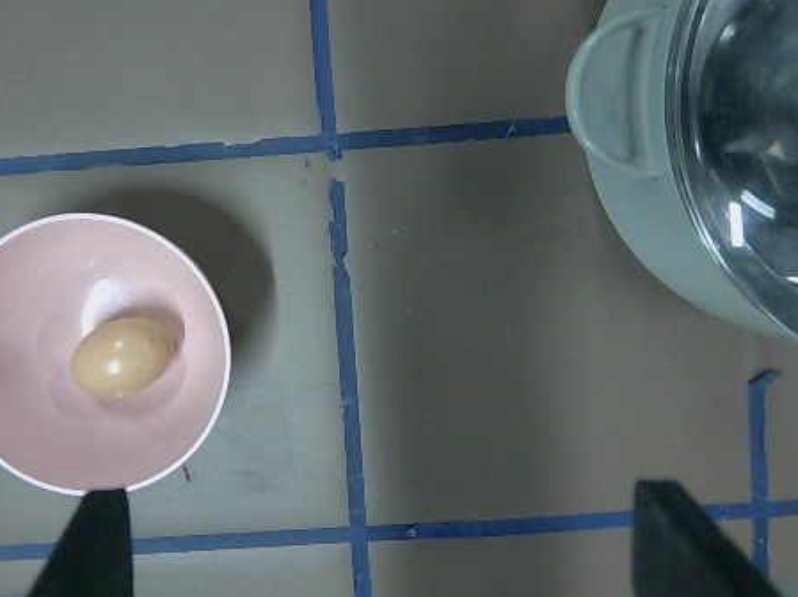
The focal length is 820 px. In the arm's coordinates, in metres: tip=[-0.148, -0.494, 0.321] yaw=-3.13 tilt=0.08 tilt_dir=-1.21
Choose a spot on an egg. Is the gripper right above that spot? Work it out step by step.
Egg: at (123, 356)
Spot straight below the gripper: (353, 286)
Gap right in the picture ≈ -0.128 m
Gap up in the picture ≈ -0.031 m
Picture right, in the arm's axes = (cos(yaw), sin(yaw)) = (cos(-3.13), sin(-3.13)) = (-1.000, -0.012)
Picture up, in the arm's axes = (-sin(yaw), cos(yaw)) = (0.012, -1.000)
Move = gap right * picture right + gap up * picture up = -0.128 * (-1.000, -0.012) + (-0.031) * (0.012, -1.000) = (0.128, 0.033) m
Goal = tip + move = (-0.148, -0.494) + (0.128, 0.033) = (-0.020, -0.461) m
Length of the move = sqrt(0.128^2 + 0.033^2) = 0.132 m
Lined up (within 0.02 m)? 0.132 >= 0.02, so no
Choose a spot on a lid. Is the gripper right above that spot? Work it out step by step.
Lid: at (772, 89)
Spot straight below the gripper: (353, 286)
Gap right in the picture ≈ 0.215 m
Gap up in the picture ≈ 0.105 m
Picture right, in the arm's axes = (cos(yaw), sin(yaw)) = (cos(-3.13), sin(-3.13)) = (-1.000, -0.012)
Picture up, in the arm's axes = (-sin(yaw), cos(yaw)) = (0.012, -1.000)
Move = gap right * picture right + gap up * picture up = 0.215 * (-1.000, -0.012) + 0.105 * (0.012, -1.000) = (-0.214, -0.108) m
Goal = tip + move = (-0.148, -0.494) + (-0.214, -0.108) = (-0.362, -0.602) m
Length of the move = sqrt((-0.214)^2 + (-0.108)^2) = 0.240 m
Lined up (within 0.02 m)? 0.240 >= 0.02, so no
